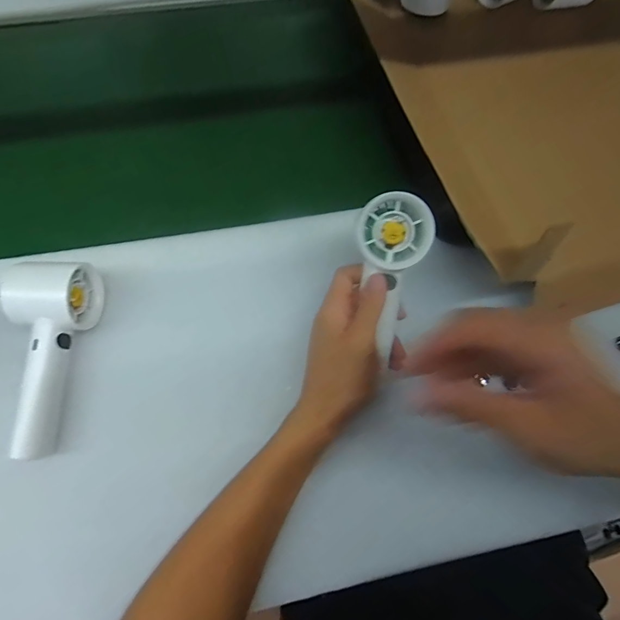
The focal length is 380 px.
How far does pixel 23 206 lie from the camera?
0.765 meters

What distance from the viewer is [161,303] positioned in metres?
0.382

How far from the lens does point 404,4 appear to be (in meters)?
0.433

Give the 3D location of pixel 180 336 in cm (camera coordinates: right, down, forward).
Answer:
(-13.0, 2.7, 38.7)

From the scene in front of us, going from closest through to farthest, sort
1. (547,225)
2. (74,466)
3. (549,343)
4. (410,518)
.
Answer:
(549,343) → (410,518) → (74,466) → (547,225)

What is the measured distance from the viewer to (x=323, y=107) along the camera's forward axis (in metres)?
0.620

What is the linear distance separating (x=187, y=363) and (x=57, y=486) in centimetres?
15.4

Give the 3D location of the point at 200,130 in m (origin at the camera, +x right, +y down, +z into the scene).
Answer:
(-0.219, -0.360, 0.769)

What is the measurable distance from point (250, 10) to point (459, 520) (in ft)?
2.446

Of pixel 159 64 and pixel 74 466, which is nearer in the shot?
pixel 74 466

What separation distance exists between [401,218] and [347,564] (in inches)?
10.84

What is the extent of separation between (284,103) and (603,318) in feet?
1.890

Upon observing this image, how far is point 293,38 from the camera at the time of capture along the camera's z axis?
594 mm

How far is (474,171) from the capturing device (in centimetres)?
35.6

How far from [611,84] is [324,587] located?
37.0 centimetres

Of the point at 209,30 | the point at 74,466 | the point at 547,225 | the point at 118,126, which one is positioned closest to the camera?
the point at 74,466

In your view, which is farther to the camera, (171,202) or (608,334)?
(171,202)

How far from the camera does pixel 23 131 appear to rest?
2.402ft

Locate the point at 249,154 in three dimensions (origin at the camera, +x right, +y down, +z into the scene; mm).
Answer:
(-120, -307, 757)

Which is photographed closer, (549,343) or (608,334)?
(549,343)

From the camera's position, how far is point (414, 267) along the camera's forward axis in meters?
0.400

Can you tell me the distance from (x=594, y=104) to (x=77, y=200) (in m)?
0.886

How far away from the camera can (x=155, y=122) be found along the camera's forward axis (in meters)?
0.778
